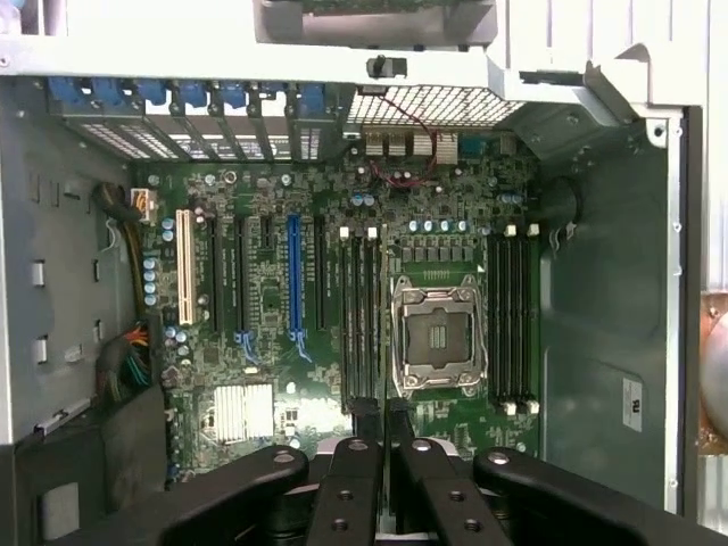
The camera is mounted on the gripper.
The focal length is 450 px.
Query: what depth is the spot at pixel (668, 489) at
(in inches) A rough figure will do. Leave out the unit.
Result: 9
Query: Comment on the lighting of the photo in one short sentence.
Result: The scene is brightly lit, with the area at the top edge looking washed out.
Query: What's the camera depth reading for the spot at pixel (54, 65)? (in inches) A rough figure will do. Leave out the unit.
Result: 8
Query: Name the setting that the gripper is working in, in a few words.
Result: Inside an open computer case
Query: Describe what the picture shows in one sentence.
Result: A black gripper reaches into an open metal computer case, over a green motherboard with memory slots, expansion slots and a square processor socket.
